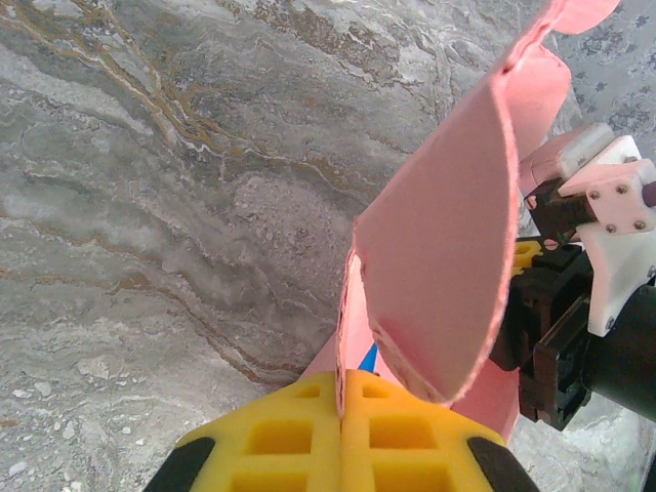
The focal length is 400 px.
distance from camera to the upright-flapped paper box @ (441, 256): 6.0 centimeters
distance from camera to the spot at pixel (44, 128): 15.0 centimeters
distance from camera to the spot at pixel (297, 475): 5.7 centimeters
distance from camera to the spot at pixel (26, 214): 14.1 centimeters
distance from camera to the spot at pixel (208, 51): 20.0 centimeters
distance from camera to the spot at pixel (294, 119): 22.6 centimeters
